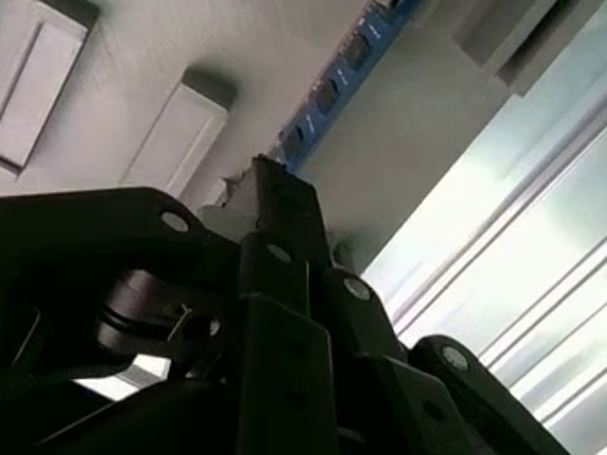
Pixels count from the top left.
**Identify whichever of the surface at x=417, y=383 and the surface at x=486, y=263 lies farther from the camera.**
the surface at x=486, y=263

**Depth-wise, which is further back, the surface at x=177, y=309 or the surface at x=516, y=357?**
the surface at x=516, y=357

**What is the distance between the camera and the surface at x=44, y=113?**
20.8 cm

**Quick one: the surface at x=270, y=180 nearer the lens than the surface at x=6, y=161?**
yes

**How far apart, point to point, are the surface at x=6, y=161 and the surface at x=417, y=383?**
16.3 cm

